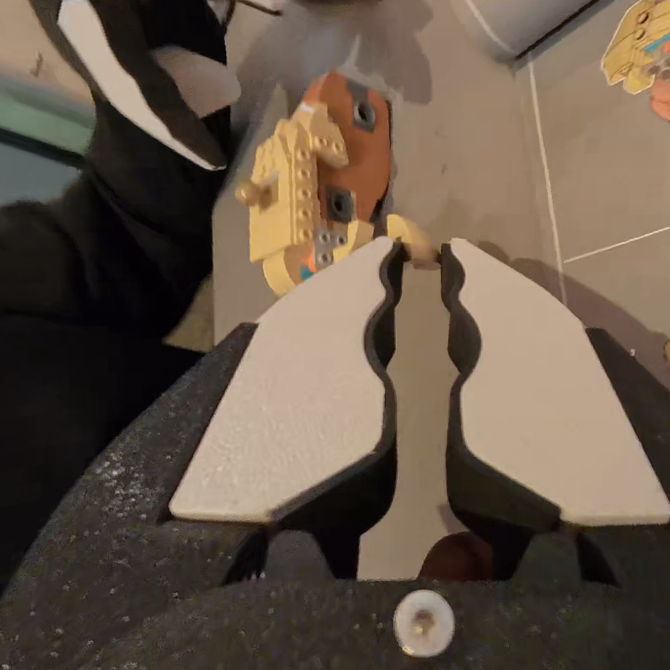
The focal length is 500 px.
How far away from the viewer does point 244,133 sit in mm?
397

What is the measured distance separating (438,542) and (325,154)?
153mm

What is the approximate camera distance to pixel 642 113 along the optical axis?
12.8cm

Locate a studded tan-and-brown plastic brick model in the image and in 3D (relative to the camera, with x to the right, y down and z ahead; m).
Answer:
(308, 194), at (-0.009, -0.055, 0.191)

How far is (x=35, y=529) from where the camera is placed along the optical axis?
0.312m

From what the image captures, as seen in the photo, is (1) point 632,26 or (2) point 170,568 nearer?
(2) point 170,568

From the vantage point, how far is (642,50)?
129 mm

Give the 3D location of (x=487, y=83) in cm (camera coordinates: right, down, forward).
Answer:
(6.3, -10.3, 18.6)

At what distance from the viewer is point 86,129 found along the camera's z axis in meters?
2.483

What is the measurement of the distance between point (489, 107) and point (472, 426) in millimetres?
157

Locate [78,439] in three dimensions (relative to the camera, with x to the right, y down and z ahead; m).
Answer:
(-0.152, 0.061, 0.350)

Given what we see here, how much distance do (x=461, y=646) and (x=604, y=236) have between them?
0.124 metres

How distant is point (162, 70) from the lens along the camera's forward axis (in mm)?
213

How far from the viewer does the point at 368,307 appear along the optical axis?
10.0 cm

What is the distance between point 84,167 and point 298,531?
44.4 centimetres

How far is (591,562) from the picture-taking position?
0.196ft

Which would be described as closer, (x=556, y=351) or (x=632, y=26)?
(x=556, y=351)
